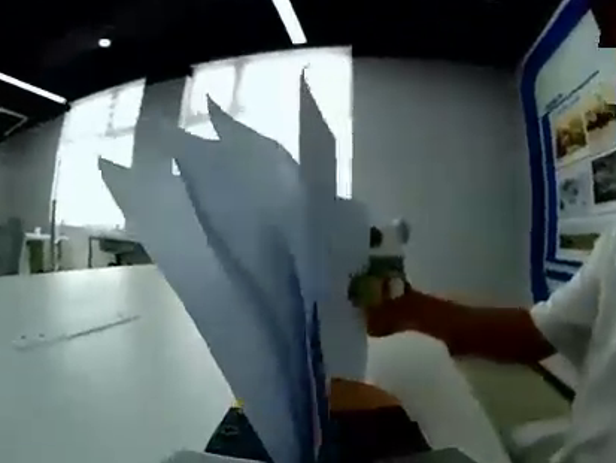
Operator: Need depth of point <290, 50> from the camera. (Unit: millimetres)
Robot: Approx. 2713 millimetres
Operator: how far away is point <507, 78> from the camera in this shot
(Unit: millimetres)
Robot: Approx. 2260 millimetres
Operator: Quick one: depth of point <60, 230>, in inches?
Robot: Approx. 127.3 inches
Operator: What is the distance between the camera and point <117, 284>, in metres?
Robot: Approx. 0.816 metres
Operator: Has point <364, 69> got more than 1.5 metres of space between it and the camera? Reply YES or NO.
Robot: YES
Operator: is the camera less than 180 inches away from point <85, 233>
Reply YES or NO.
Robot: YES
